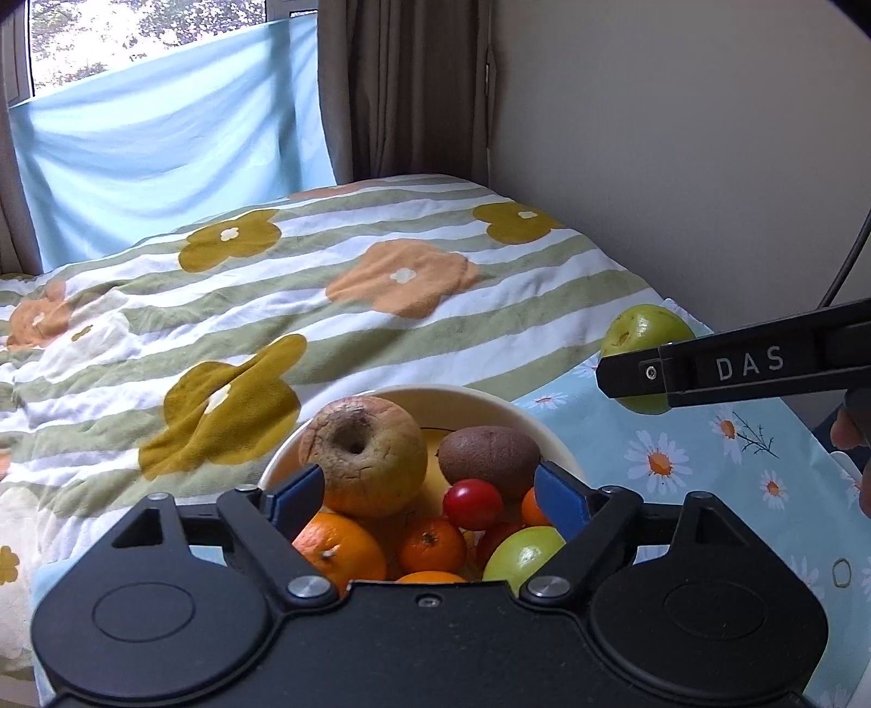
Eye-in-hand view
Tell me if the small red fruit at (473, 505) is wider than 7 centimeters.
nope
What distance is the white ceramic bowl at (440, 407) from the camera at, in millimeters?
approximately 277 millimeters
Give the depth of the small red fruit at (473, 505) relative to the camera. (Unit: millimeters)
approximately 211 millimeters
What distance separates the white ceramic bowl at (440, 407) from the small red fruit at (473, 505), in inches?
approximately 3.3 inches
